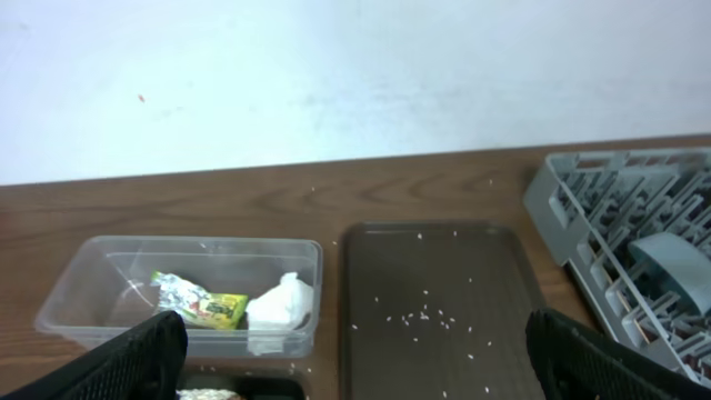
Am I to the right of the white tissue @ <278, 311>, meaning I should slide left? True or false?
True.
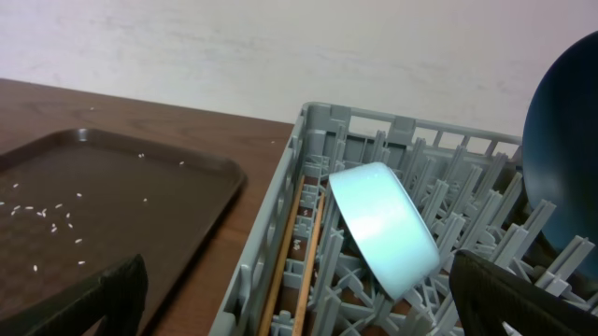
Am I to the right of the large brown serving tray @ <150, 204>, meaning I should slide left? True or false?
True.
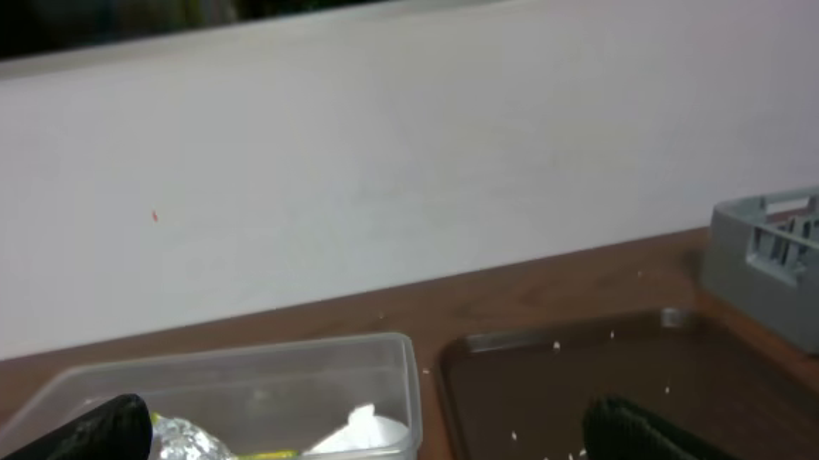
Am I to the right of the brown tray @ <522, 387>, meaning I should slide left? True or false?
False.
